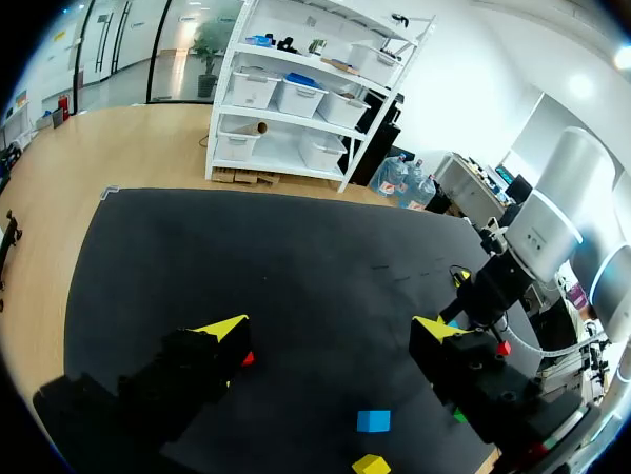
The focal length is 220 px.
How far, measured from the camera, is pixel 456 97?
73.16 inches

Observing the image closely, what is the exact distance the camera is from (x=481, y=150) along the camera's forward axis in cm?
244.8

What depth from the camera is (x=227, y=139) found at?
4.222 feet

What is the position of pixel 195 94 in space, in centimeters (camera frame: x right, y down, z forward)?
(-164.5, -190.2, 219.8)

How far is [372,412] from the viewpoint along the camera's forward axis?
0.198 metres

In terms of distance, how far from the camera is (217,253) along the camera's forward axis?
305 mm

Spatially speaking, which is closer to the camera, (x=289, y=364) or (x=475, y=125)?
(x=289, y=364)

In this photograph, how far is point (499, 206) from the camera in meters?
1.870

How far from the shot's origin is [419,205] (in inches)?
77.97

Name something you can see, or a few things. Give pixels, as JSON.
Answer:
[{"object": "yellow cube", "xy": [372, 468]}]

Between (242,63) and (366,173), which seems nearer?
(242,63)

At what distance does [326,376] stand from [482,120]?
3418mm

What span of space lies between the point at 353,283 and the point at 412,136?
2.533m

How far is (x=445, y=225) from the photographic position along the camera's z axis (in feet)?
2.149

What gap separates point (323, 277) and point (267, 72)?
1439 millimetres

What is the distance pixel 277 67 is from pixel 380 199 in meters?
1.521

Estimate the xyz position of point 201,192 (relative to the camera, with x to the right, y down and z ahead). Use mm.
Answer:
(-213, -83, 371)

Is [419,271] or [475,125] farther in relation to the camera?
[475,125]
